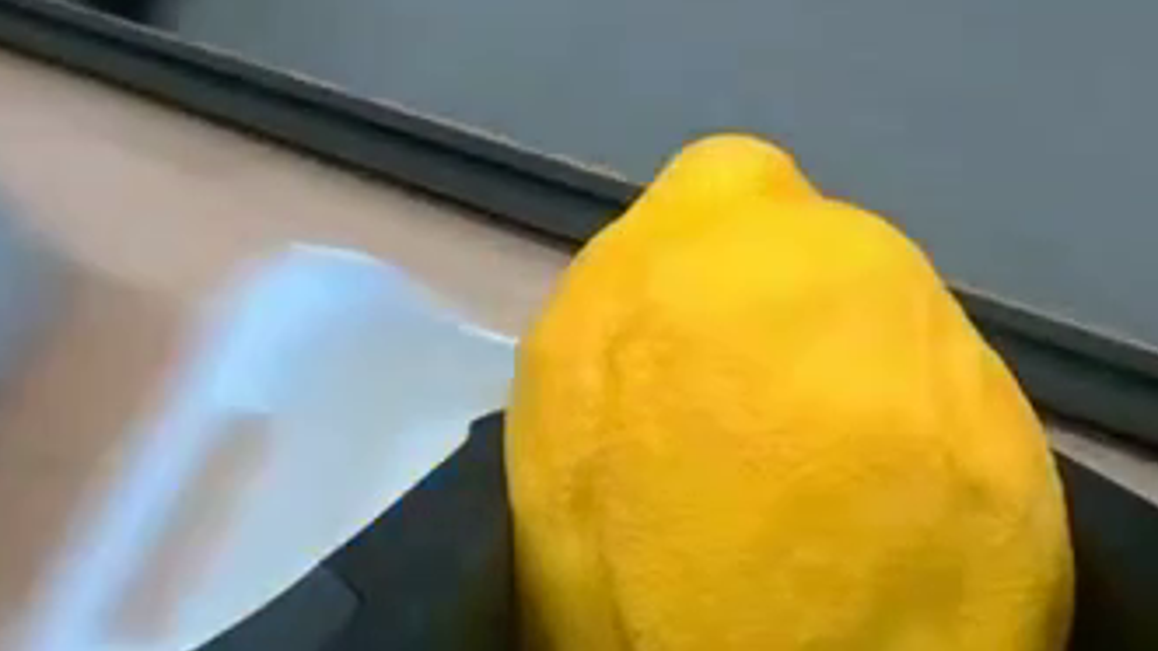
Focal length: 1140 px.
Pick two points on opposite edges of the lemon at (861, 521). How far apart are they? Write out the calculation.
True size ≈ 4.1 cm
Opposite edges: (516, 521), (1068, 521)
Size in the image = 1068 - 516 = 552 px
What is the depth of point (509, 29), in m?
1.602
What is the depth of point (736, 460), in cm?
7.6
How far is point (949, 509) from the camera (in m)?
0.076
